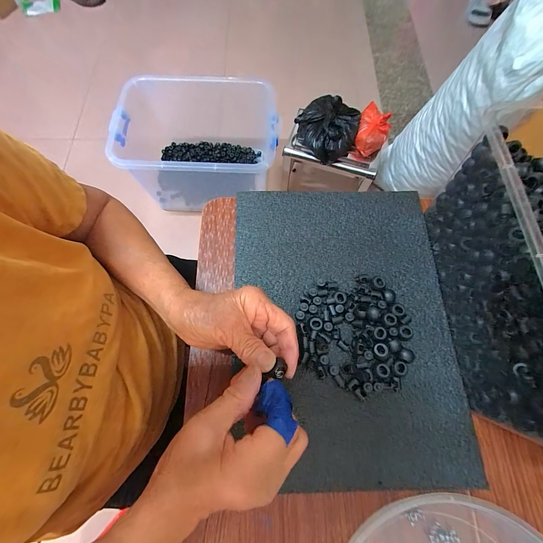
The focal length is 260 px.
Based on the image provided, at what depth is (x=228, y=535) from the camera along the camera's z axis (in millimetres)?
245

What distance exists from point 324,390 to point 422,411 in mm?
103

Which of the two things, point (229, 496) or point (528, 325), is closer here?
point (229, 496)

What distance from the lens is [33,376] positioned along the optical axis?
194 mm

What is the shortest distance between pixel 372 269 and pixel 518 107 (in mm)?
457

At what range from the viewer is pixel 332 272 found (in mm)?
319

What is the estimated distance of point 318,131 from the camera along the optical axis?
75.8 centimetres

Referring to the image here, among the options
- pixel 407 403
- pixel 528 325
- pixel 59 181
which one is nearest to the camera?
pixel 528 325

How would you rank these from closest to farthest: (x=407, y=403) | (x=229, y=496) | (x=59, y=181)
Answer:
(x=229, y=496) → (x=59, y=181) → (x=407, y=403)

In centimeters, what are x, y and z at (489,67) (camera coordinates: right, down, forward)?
(41.6, -39.0, 49.5)

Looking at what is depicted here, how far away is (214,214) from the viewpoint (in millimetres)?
352

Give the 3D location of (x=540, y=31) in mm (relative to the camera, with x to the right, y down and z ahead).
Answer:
(440, -392, 424)

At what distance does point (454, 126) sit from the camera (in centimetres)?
60.7

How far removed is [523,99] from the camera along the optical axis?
0.46m

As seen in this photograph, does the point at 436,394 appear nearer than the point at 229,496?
No

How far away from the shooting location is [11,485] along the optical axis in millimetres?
179

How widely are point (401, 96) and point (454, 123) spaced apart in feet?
2.69

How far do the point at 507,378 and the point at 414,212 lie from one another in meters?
0.21

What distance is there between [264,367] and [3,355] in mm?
182

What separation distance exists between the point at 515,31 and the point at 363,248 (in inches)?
19.40

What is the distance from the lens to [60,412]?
0.698ft

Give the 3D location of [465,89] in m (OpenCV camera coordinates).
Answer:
(0.417, -0.390, 0.556)
